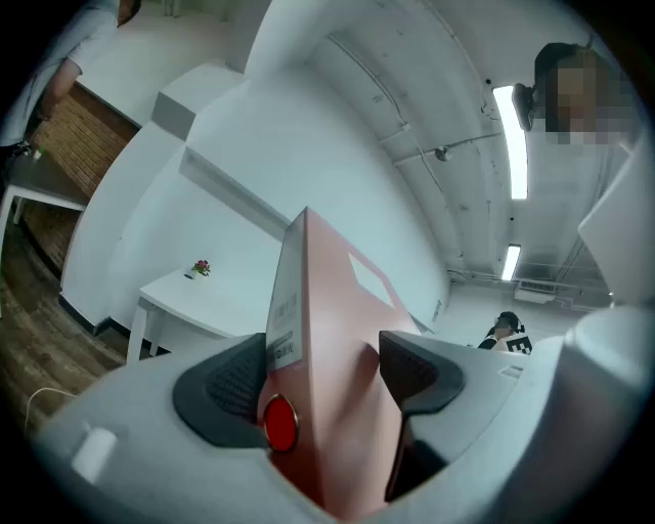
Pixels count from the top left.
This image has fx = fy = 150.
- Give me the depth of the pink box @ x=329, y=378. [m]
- 0.06 m
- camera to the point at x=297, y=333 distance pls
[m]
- 0.07 m
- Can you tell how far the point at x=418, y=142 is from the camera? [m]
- 1.49 m
